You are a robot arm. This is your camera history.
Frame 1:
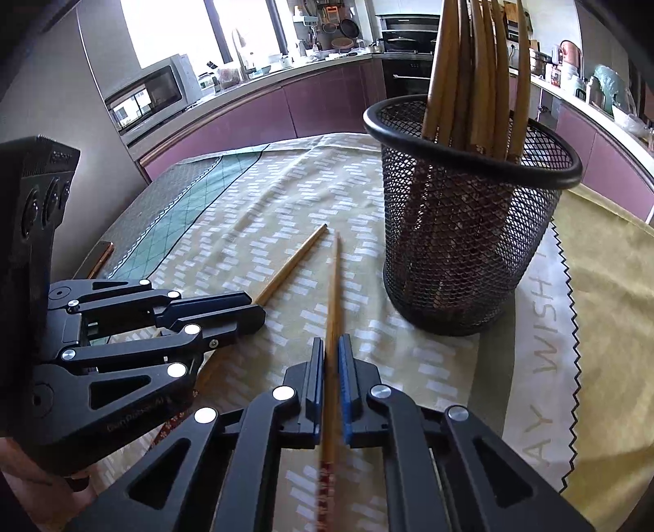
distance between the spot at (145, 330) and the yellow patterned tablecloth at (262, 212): 147 mm
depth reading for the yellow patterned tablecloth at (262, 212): 220 mm
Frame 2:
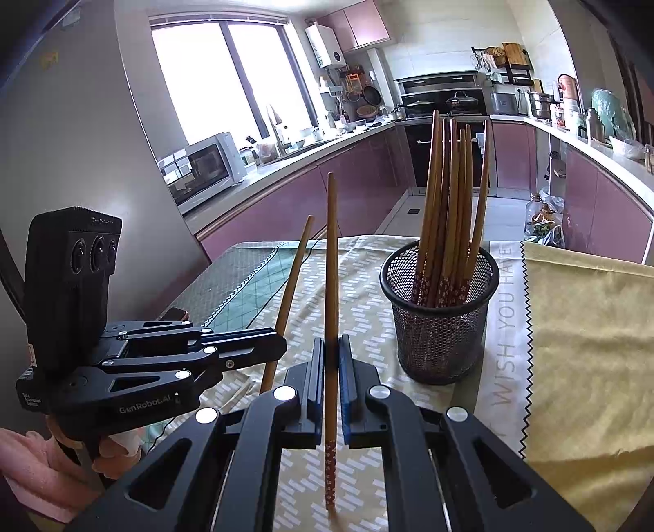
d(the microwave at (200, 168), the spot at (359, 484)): 1085 mm
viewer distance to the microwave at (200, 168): 851 mm
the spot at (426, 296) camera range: 199 mm
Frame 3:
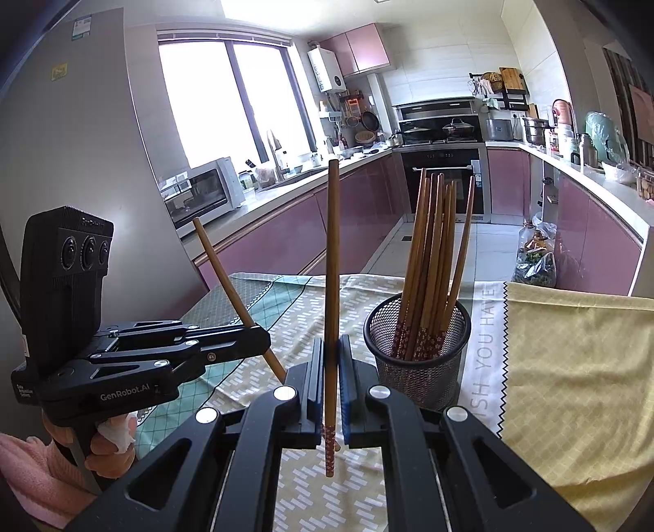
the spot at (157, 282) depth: 556 mm
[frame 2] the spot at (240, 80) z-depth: 1355 mm
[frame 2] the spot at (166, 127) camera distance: 959 mm
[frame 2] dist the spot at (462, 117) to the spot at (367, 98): 1126 mm
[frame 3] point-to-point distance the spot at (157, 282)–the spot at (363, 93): 2933 mm
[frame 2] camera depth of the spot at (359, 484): 145 mm
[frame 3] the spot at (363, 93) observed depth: 2288 mm
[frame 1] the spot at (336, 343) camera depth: 123 mm
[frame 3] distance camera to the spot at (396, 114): 2256 mm
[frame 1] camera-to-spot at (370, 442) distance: 68 mm
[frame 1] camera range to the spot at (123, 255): 245 mm
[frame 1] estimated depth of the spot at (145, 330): 161 mm
